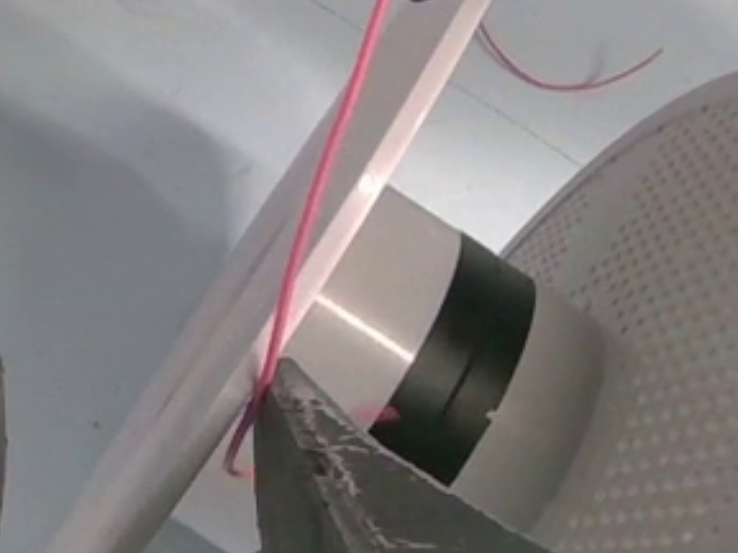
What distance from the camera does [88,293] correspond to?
31.9 cm

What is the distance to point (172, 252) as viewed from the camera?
0.330 metres

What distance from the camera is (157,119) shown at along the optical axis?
338 millimetres

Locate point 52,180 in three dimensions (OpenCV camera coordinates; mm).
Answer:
(-96, -29, 323)

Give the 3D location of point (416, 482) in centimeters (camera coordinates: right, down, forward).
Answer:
(0.4, 1.9, 10.4)

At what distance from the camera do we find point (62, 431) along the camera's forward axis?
0.308 m

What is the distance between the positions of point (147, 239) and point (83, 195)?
0.93 inches

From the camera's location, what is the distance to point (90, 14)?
0.338m

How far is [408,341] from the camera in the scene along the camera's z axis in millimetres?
187

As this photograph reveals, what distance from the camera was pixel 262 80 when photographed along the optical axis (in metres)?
0.352

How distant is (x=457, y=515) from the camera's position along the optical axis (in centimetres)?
9.6

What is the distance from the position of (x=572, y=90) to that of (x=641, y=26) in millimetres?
38

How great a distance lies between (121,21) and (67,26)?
1.7 cm

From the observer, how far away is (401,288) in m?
0.188

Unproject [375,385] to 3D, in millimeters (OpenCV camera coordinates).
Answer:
(0, 18, 186)
